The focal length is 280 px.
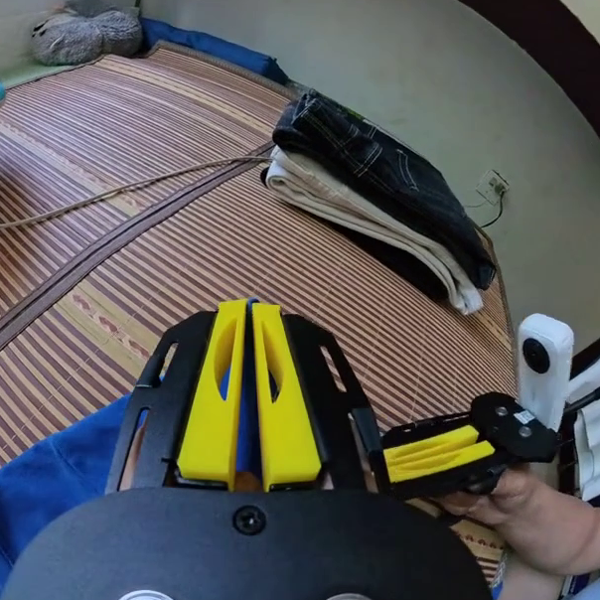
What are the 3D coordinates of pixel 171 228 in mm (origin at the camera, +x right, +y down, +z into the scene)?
(-230, -132, 463)

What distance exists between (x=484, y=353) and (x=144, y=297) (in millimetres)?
849

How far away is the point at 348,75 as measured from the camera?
132.5 centimetres

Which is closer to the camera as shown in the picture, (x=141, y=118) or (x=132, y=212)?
(x=132, y=212)

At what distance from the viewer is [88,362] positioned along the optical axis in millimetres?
285

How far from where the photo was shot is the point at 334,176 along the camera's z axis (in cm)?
58.5

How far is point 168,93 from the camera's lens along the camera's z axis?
32.35 inches

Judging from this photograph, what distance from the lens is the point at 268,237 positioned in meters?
0.56

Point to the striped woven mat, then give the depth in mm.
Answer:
(87, 218), 397 mm

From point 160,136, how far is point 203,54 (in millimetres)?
1160

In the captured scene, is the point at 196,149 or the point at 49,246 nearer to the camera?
the point at 49,246

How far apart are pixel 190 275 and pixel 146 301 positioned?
0.280 feet

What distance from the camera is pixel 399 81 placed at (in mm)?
1284

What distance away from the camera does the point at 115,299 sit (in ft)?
1.14

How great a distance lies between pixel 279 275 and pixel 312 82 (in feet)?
5.00

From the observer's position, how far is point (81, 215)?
0.39m

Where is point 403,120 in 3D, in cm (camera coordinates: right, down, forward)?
(65.0, -102.9, 142.0)

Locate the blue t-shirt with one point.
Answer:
[8,525]

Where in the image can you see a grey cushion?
[82,34]

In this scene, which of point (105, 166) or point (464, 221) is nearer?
point (105, 166)
